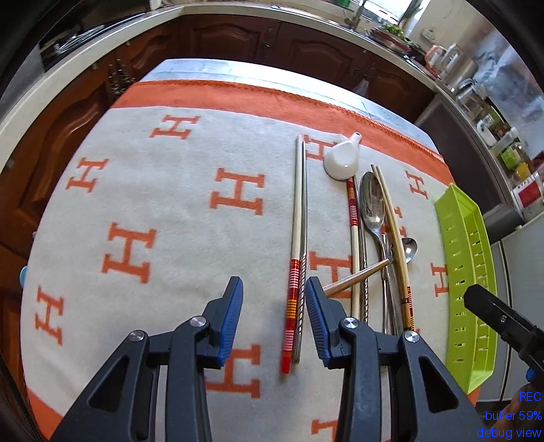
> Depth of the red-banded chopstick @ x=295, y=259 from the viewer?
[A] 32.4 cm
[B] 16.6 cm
[B]
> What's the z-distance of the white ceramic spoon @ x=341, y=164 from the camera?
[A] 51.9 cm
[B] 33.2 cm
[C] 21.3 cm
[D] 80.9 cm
[C]
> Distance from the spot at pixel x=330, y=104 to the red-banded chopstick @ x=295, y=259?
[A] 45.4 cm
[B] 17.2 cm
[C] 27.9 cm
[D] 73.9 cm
[C]
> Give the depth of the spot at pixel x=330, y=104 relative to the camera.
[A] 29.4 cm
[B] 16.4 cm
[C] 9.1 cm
[A]
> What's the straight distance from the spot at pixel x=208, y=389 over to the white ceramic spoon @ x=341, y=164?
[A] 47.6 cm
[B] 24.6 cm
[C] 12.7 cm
[B]
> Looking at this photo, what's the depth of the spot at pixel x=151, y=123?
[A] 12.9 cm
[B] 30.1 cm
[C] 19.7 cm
[C]
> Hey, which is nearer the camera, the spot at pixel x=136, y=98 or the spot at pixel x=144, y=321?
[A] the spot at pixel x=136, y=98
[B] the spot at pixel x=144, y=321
[B]
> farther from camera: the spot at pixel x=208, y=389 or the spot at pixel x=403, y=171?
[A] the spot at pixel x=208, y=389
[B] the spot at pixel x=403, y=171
[B]
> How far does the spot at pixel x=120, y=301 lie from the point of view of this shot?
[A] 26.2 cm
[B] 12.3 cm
[B]
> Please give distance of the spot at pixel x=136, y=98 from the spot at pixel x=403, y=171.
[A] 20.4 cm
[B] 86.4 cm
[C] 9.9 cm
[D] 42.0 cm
[D]
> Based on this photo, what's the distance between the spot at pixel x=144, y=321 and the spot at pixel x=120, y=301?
2.5 cm
